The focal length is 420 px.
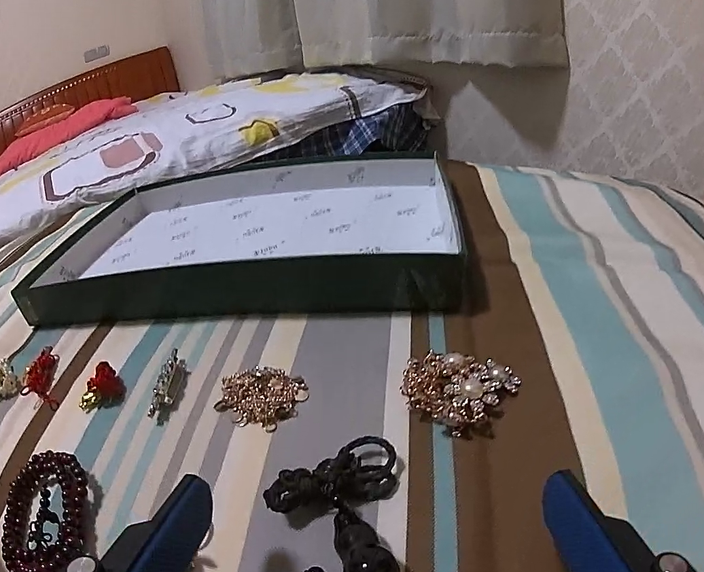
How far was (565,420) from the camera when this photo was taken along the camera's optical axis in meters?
0.149

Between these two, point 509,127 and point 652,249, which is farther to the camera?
point 509,127

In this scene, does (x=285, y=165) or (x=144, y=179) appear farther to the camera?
(x=144, y=179)

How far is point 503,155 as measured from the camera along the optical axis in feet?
3.027

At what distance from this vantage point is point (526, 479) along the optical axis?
0.129m

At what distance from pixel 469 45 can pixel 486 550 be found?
95.3 cm

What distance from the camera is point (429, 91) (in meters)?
0.992

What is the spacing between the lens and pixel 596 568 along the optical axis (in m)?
0.065

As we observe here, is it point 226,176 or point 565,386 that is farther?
point 226,176

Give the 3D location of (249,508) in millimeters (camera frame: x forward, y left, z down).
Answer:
(132, 39, 79)

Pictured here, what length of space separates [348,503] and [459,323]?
0.370 feet

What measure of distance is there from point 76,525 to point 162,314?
144 millimetres

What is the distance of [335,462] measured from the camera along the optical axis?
13.5 cm

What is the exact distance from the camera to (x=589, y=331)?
19.4 cm

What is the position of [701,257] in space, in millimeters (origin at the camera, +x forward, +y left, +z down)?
(261, -293, -42)

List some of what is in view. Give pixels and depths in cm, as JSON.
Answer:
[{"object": "bed", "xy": [659, 320], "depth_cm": 19.7}]

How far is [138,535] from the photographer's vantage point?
0.231ft

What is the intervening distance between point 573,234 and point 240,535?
29.4cm
